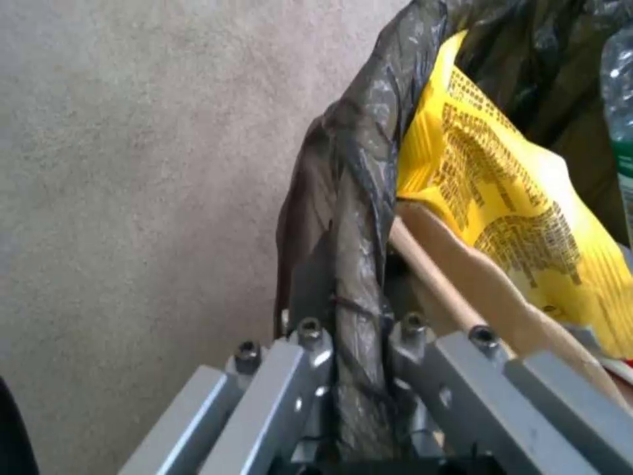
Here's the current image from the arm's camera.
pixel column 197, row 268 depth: 40.5 cm
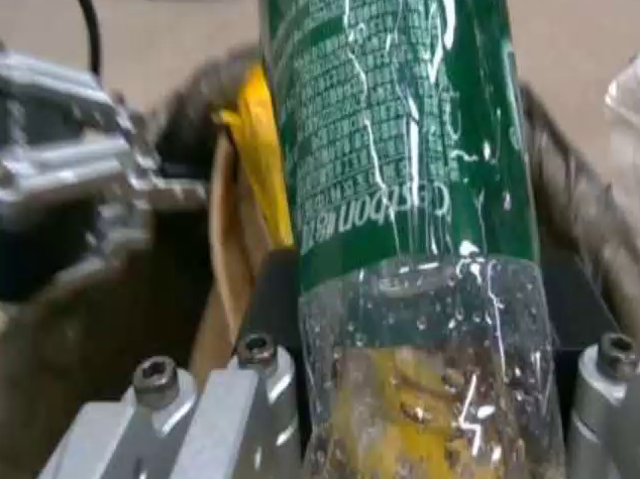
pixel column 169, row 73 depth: 128.6 cm
